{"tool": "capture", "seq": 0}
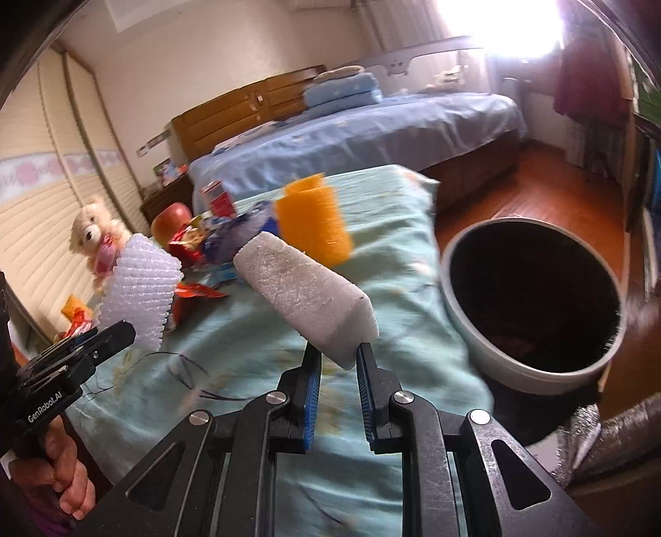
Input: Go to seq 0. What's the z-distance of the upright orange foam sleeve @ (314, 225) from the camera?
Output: 0.18 meters
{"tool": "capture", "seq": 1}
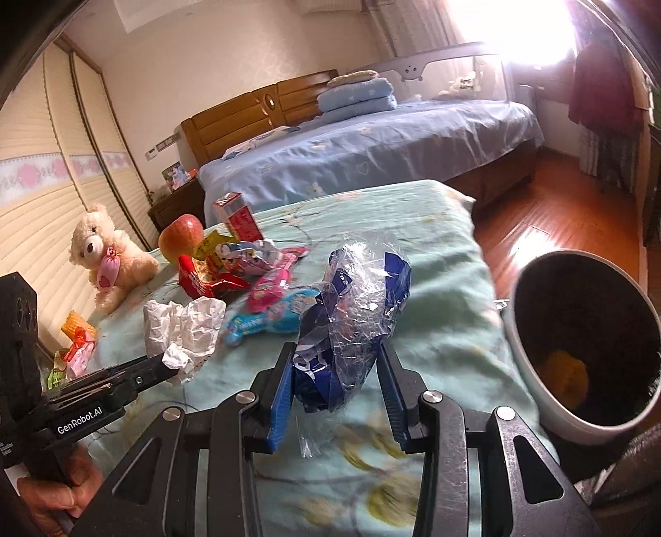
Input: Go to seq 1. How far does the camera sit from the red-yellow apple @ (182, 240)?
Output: 0.36 meters
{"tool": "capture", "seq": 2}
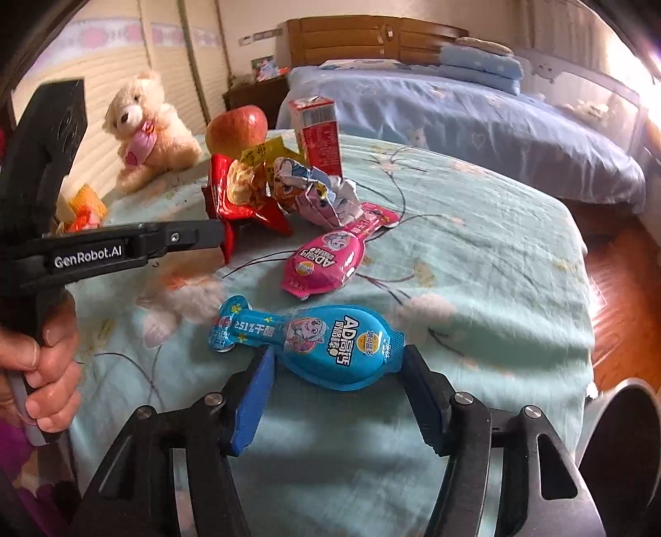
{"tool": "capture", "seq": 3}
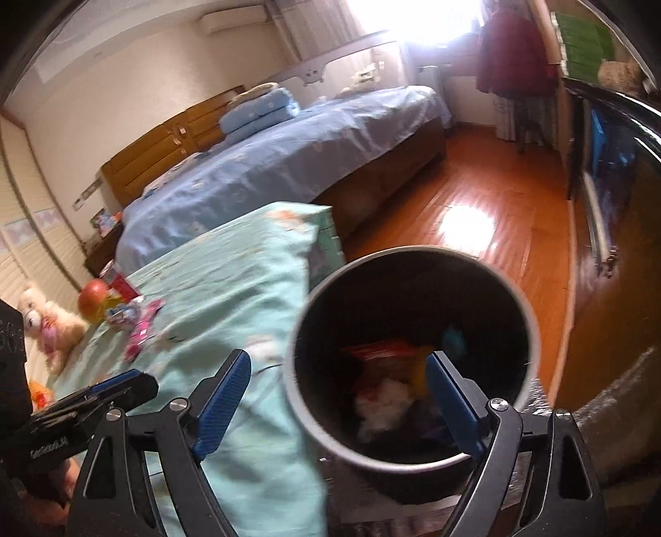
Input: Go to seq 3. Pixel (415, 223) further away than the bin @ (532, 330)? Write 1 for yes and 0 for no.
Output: 1
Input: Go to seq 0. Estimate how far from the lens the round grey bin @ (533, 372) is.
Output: 0.12 meters
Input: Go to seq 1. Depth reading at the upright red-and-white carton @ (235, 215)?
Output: 0.30 meters
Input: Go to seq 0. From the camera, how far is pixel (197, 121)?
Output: 1.78 meters
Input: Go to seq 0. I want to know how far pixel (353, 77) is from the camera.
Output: 1.30 meters
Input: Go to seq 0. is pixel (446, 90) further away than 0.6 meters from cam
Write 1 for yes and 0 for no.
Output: 1
